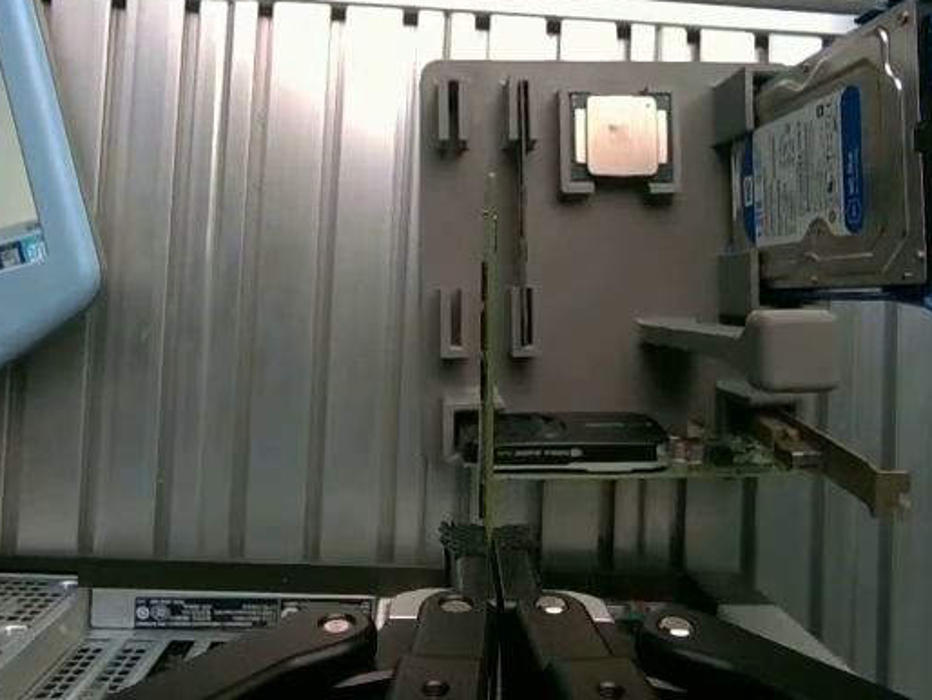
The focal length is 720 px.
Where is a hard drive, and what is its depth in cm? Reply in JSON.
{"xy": [856, 164], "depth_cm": 27.6}
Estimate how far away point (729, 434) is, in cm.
36.9
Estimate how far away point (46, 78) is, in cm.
34.6
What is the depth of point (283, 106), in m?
0.389
